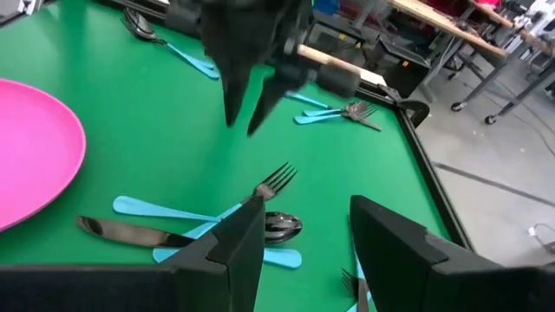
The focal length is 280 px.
the dark blade at (122, 232) less than 100 mm from the end effector fingertips
Return JSON.
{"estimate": false}
Relative to the gripper's current aim, how far over and up or down is the blue handle at (130, 206)? Report lengths in mm. Roughly is fine. Return JSON. Count left and up as positive.
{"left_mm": 164, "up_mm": -94}
How far forward must the end effector still travel before its fingertips draw even with the fork at (355, 284)? Report lengths in mm. Roughly is fine. Return JSON.
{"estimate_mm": 158}
I need to line up with the pink plate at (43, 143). How far sideways? Report lengths in mm. Roughly is fine. Return JSON. Count left as positive.
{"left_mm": 258}
How far forward must the end effector still travel before its fingertips draw even with the pink plate? Report lengths in mm. Roughly is fine. Return JSON.
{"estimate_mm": 182}
